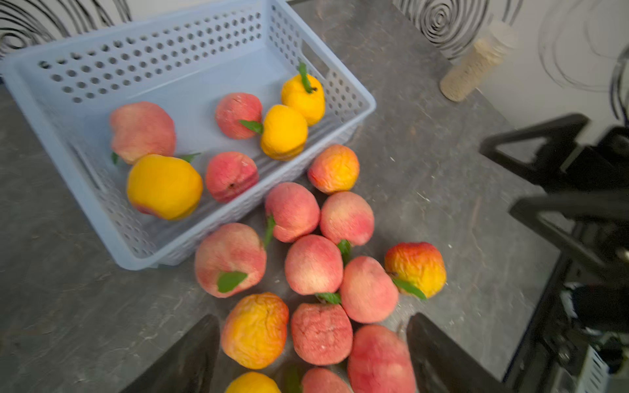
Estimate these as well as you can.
**Question:** Relative to the gripper's fingertips, which is farther away, the red peach located at column 142, row 126 or the pink peach located at column 232, row 176?
**Answer:** the red peach

**Question:** Would the basket located at column 215, row 49 be close enough for the gripper if its fingertips can move just 90 cm? Answer yes or no.
**Answer:** yes

